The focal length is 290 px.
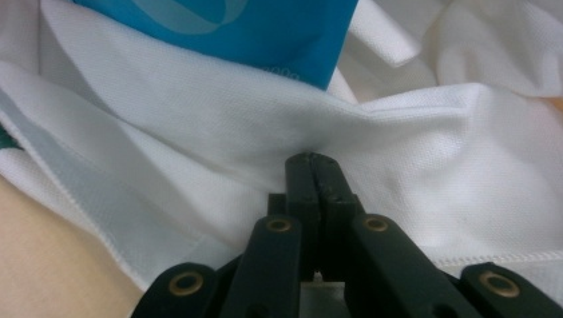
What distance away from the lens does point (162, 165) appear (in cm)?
9.8

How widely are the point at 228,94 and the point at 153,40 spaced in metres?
0.054

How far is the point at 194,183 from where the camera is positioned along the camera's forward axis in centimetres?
9.8

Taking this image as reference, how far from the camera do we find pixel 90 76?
104 mm

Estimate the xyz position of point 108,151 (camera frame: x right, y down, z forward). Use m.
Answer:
(-0.058, -0.002, 0.097)

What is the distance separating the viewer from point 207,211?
0.312 ft

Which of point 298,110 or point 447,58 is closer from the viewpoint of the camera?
point 298,110

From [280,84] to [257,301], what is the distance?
0.232 feet

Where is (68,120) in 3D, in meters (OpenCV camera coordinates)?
(-0.071, -0.013, 0.097)

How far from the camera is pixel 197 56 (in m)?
0.124

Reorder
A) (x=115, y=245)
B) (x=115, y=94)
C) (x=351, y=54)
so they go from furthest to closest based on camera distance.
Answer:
(x=351, y=54)
(x=115, y=94)
(x=115, y=245)

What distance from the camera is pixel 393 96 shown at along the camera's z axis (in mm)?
121

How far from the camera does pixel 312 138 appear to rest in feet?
0.356

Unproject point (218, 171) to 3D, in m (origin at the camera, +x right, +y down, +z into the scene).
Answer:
(-0.023, 0.005, 0.108)

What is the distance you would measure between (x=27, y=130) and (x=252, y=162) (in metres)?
0.072

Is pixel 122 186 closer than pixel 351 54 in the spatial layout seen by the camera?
Yes

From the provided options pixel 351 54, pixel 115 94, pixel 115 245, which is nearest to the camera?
pixel 115 245

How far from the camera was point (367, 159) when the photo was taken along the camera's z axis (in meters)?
0.116

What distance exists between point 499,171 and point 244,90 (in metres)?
0.121

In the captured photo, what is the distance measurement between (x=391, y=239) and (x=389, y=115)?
0.056 meters

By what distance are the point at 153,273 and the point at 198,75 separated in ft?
0.253

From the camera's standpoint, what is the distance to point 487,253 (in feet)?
0.349

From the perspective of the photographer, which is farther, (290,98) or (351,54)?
(351,54)
